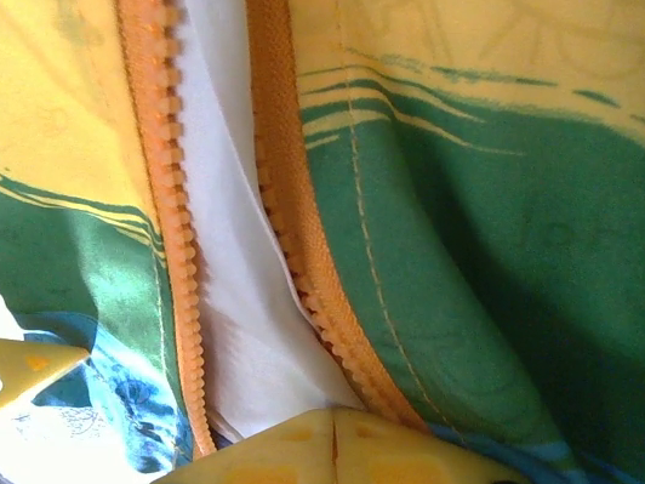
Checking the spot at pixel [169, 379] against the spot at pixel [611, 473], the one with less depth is the spot at pixel [611, 473].
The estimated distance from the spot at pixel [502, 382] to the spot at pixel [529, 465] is 0.015 meters.
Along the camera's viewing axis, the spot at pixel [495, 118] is 0.059 meters out.
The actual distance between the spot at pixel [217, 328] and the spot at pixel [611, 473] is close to 0.075 meters.
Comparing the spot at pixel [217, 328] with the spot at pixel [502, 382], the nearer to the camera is the spot at pixel [502, 382].
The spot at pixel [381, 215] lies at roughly 0.070 meters from the camera.
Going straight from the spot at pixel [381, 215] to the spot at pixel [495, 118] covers 0.020 meters.
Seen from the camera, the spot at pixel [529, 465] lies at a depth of 0.072 meters.
